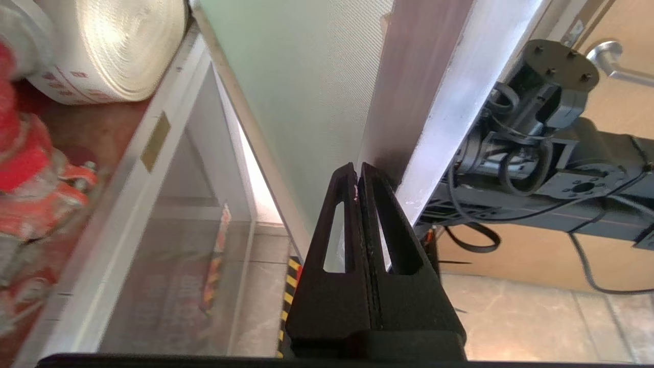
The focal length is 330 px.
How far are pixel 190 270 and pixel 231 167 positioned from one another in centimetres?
37.6

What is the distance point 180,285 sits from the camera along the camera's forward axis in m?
0.58

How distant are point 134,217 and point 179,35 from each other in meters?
0.35

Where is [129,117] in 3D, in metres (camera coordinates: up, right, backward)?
(0.101, -0.278, -0.469)

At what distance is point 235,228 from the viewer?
1021 millimetres

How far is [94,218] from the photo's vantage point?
381mm

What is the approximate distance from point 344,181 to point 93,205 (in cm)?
37.0

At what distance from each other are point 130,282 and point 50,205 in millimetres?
129

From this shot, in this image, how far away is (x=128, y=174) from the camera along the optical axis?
0.43 meters

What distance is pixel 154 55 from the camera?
51.3 centimetres

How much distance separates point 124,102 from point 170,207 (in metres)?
0.17

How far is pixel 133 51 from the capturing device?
1.521 feet

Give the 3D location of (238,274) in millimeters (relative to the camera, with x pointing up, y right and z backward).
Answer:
(-282, -288, -1102)

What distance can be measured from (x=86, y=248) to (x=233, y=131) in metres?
0.58

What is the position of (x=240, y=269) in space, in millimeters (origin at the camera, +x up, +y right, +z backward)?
(-270, -288, -1122)

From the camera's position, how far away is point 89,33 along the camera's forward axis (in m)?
0.38

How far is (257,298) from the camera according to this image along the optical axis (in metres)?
1.19

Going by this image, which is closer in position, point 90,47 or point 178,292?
point 90,47

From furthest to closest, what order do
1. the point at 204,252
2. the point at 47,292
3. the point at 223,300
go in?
the point at 223,300 > the point at 204,252 > the point at 47,292

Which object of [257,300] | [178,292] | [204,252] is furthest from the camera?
[257,300]

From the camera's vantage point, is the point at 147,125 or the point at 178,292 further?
the point at 178,292

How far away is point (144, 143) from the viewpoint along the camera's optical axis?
46.6 cm

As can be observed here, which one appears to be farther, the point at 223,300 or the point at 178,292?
the point at 223,300
